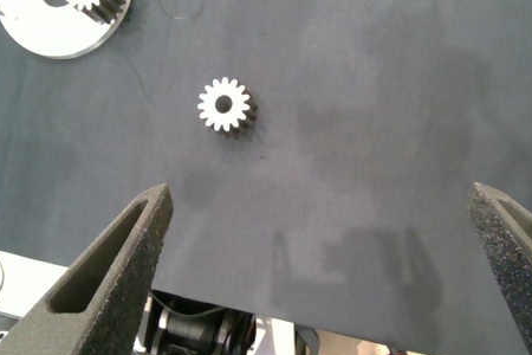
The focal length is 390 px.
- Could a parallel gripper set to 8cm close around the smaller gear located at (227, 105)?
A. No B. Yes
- B
